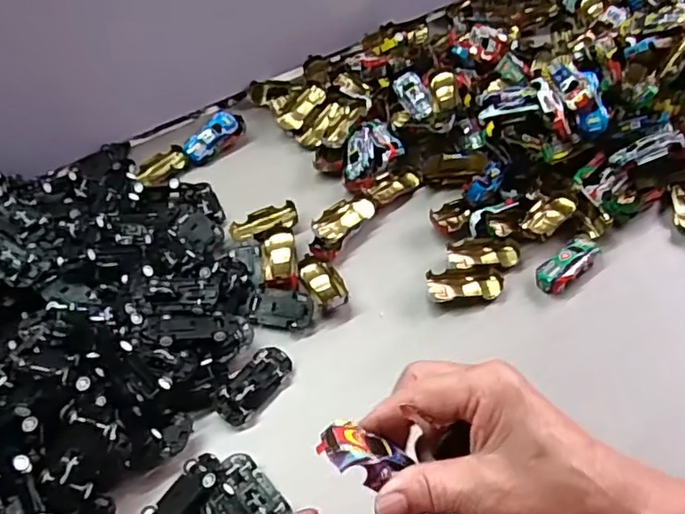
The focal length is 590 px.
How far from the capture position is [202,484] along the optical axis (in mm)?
397

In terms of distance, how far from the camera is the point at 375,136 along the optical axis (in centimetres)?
58.0

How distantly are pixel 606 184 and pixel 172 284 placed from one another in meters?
0.381

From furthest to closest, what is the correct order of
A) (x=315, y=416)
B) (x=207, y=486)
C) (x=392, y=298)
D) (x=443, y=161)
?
1. (x=443, y=161)
2. (x=392, y=298)
3. (x=315, y=416)
4. (x=207, y=486)

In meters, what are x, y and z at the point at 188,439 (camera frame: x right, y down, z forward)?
(-0.109, 0.129, 0.427)

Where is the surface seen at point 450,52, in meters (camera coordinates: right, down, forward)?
(0.116, -0.219, 0.625)

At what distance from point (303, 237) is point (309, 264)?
0.087 feet

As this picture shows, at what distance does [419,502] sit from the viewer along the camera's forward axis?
259 millimetres

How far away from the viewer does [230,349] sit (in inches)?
18.36

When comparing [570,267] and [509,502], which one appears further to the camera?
[570,267]

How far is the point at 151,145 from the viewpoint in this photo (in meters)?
0.642

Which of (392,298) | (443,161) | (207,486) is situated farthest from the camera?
(443,161)

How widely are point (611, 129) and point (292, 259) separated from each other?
1.016 ft

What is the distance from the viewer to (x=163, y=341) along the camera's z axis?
17.36 inches

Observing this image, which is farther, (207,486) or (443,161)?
(443,161)

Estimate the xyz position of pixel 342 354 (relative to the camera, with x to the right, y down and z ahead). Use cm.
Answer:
(0.0, 7.7, 47.0)

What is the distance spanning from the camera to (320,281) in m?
0.512

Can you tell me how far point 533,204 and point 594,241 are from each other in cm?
6.1

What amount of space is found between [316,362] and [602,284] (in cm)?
24.5

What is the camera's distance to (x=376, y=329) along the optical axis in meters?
0.477

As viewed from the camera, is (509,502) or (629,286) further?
(629,286)

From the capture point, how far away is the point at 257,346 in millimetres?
474
